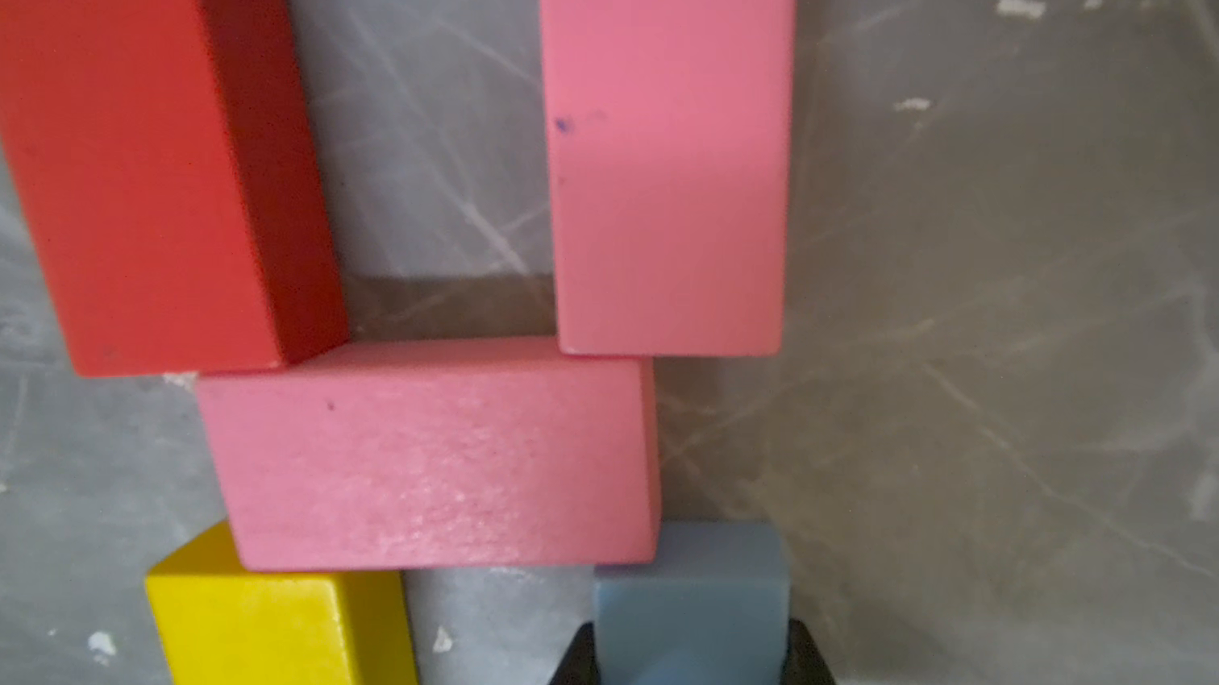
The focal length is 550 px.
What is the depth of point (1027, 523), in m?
0.091
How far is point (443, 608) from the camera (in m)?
0.099
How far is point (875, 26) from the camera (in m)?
0.074
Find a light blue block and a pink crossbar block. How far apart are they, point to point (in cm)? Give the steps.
Light blue block: at (691, 583), depth: about 7.9 cm
Pink crossbar block: at (435, 458), depth: about 7.6 cm
Offset across the image: about 4.0 cm
Depth offset = 7.9 - 7.6 = 0.3 cm
Total distance = sqrt(offset across the image^2 + depth offset^2) = sqrt(4.0^2 + 0.3^2) = 4.0 cm
